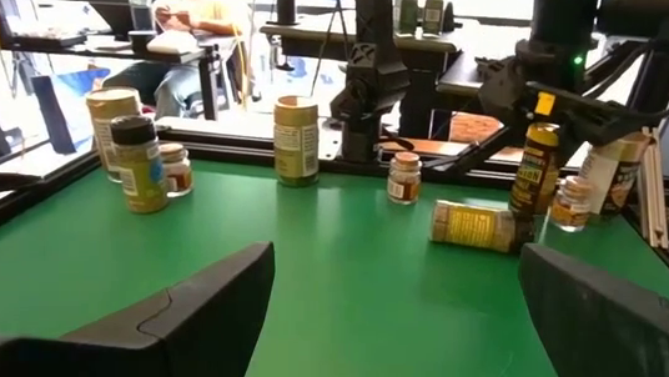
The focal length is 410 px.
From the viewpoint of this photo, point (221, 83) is 223 centimetres away.
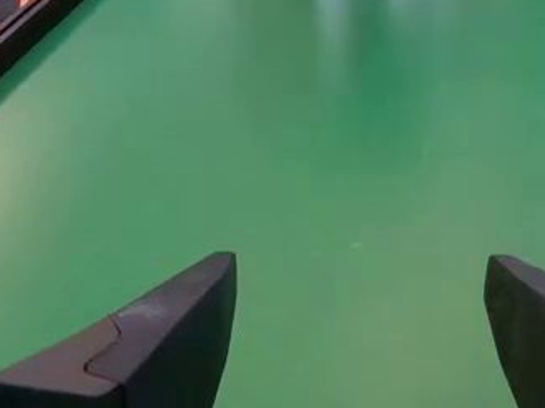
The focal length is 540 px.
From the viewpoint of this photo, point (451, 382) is 18 centimetres away.
